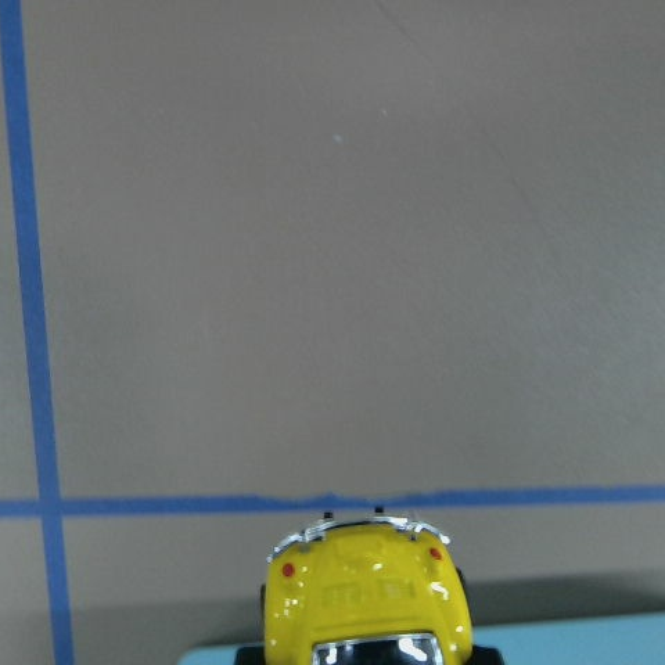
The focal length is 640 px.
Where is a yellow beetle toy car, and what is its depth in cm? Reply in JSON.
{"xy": [360, 592], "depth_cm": 13.1}
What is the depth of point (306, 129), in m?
0.295
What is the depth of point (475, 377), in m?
0.320
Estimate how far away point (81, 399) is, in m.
0.310
